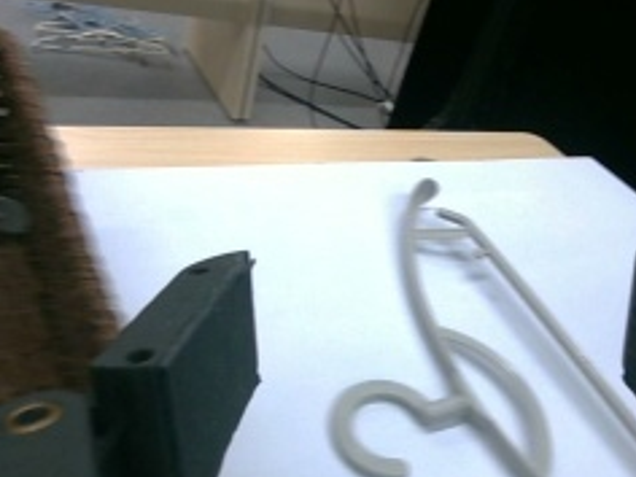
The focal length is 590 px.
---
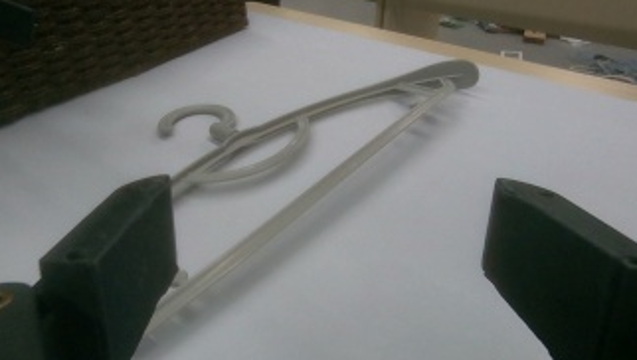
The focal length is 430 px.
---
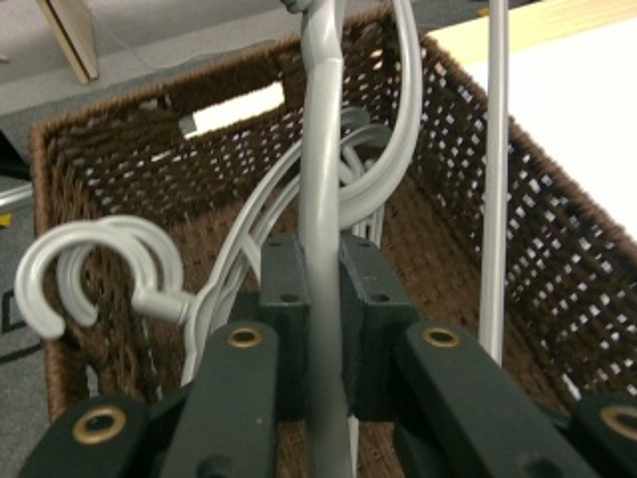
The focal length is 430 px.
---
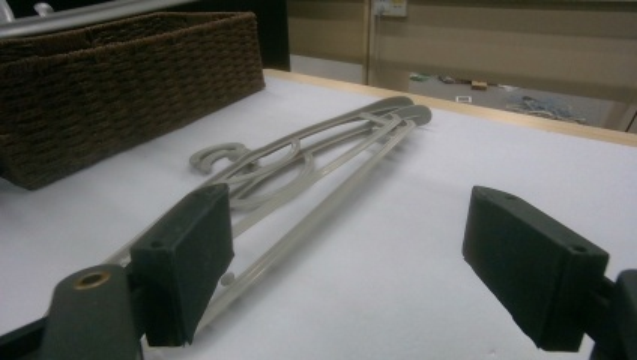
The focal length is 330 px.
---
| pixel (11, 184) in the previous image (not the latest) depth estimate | 114 cm |
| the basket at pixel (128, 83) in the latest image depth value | 39 cm |
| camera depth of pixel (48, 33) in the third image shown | 158 cm |
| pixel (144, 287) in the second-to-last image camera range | 21 cm |
